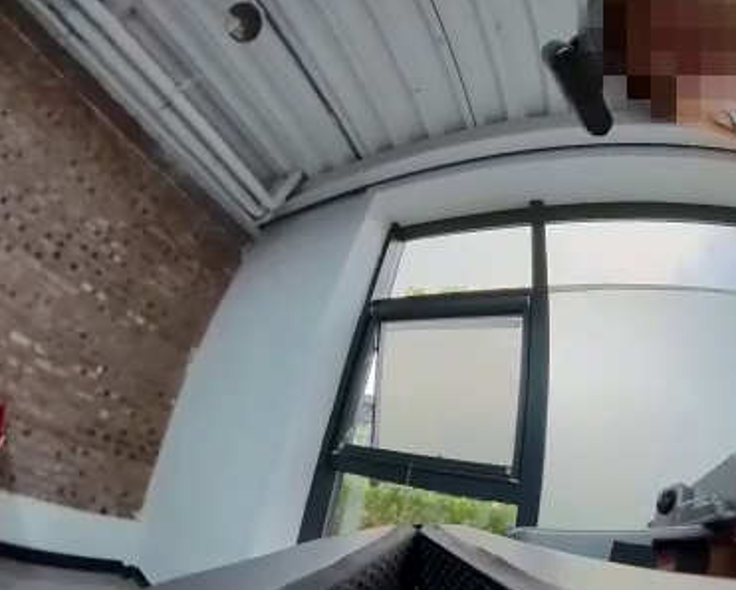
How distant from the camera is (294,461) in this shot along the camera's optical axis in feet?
3.868

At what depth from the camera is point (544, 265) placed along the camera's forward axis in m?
1.377

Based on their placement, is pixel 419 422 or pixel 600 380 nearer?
pixel 600 380

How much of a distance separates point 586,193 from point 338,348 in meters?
1.677

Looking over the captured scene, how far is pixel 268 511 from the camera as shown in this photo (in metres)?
1.007

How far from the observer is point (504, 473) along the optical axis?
902 mm

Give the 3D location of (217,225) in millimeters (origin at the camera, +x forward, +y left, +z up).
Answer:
(2346, 1175, 573)

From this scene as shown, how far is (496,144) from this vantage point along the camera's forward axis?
5.284 ft

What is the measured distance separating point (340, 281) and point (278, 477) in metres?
1.008

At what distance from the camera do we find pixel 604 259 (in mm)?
1334

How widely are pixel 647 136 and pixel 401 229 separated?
1.631 metres

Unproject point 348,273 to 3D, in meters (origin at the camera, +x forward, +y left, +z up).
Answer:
(1.693, 0.109, 0.121)

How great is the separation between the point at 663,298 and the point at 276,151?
269.4 cm

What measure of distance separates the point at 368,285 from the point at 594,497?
5.232ft

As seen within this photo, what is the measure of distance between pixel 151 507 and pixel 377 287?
6.503ft

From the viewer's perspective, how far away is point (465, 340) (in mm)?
1465

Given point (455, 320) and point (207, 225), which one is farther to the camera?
point (207, 225)

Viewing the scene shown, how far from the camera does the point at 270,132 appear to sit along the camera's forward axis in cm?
221.2

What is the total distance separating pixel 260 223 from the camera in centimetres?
246.2

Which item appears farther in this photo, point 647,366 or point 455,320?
point 455,320

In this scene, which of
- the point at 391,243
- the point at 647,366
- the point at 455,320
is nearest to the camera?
the point at 647,366

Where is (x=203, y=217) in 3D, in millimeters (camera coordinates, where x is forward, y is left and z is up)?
(2247, 1242, 621)

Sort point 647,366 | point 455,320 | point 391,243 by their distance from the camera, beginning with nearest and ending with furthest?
point 647,366 → point 455,320 → point 391,243
